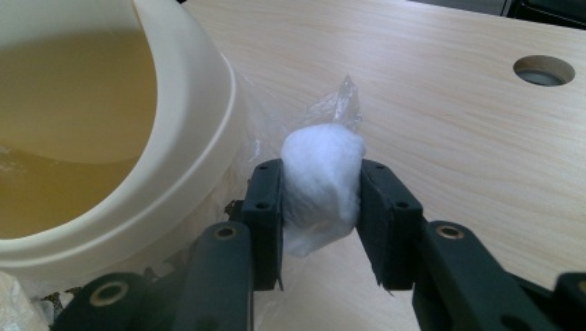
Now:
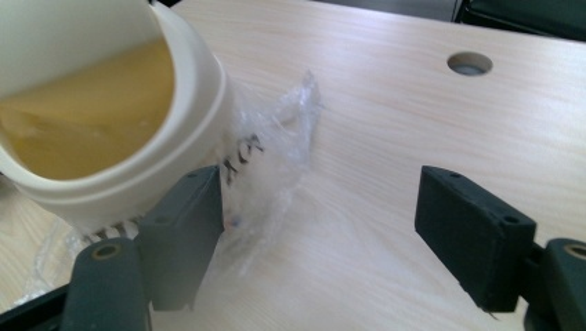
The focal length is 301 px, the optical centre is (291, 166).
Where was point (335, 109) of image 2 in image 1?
[373, 120]
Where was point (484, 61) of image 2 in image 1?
[563, 68]
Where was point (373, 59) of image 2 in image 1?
[421, 61]
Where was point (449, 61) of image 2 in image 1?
[516, 66]
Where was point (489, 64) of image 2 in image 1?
[570, 72]
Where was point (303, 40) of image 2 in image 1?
[338, 35]
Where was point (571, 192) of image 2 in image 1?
out of view
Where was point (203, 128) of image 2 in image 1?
[205, 164]
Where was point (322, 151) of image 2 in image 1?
hidden
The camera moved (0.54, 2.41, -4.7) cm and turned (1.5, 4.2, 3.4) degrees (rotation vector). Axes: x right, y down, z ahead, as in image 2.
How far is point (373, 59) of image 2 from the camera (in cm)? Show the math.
In image 1: (421, 61)
Lens distortion: small
Corrected for the turn = (421, 61) rotated by (-1.5, -4.2, -3.4) degrees = (389, 66)
Shift in x = 389 - 373 = 16 px
Pixels from centre = 389 - 291 = 98 px
Depth = (focal length * move right - pixels from centre * move ahead) / shift = (301 * 0.54 - 98 * (-4.7)) / 16 = (162.54 - (-460.6)) / 16 = 623.14 / 16 = 38.9 cm
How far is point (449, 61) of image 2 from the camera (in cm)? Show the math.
In image 1: (516, 66)
Lens distortion: small
Corrected for the turn = (516, 66) rotated by (-1.5, -4.2, -3.4) degrees = (476, 68)
Shift in x = 476 - 449 = 27 px
Pixels from centre = 476 - 291 = 185 px
Depth = (focal length * move right - pixels from centre * move ahead) / shift = (301 * 0.54 - 185 * (-4.7)) / 27 = (162.54 - (-869.5)) / 27 = 1032.04 / 27 = 38.2 cm
